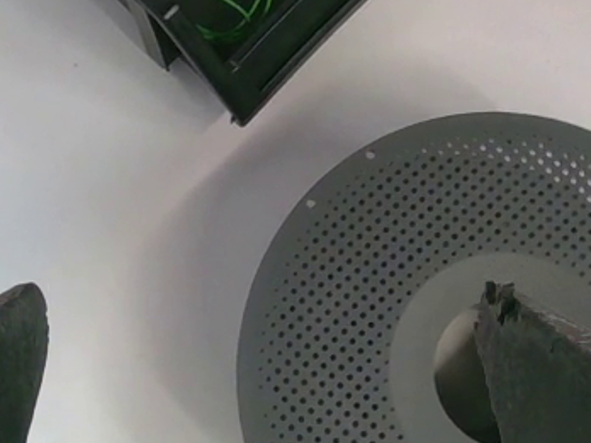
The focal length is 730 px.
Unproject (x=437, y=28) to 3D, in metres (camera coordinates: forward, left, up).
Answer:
(0.365, -0.070, 0.097)

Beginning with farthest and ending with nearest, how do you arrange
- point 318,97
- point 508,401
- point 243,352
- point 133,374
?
point 318,97
point 133,374
point 243,352
point 508,401

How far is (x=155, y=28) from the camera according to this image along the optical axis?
1.009 ft

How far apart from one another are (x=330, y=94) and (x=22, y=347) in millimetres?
249

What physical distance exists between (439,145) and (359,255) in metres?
0.05

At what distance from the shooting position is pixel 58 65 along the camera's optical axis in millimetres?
353

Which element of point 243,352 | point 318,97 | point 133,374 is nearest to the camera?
point 243,352

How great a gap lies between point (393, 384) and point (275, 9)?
18.0 centimetres

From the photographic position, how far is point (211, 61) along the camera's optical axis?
0.966 ft

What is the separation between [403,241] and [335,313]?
3.7 centimetres

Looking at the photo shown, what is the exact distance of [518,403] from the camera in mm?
126

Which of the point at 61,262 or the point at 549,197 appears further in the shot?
the point at 61,262

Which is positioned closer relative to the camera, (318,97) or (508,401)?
(508,401)

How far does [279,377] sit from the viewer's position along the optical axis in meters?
0.27

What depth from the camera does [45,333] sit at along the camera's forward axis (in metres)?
0.15

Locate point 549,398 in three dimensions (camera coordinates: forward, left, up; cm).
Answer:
(11.2, -3.8, -2.7)

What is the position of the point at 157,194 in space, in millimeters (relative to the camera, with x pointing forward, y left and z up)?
(344, 66, 13)

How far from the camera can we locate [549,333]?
11.5cm

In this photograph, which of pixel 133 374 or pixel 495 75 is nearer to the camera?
pixel 133 374

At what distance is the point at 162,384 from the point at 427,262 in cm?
13.5

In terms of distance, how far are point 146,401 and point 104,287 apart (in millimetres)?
55

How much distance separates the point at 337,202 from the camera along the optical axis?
280 mm

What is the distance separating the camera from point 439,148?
0.936ft
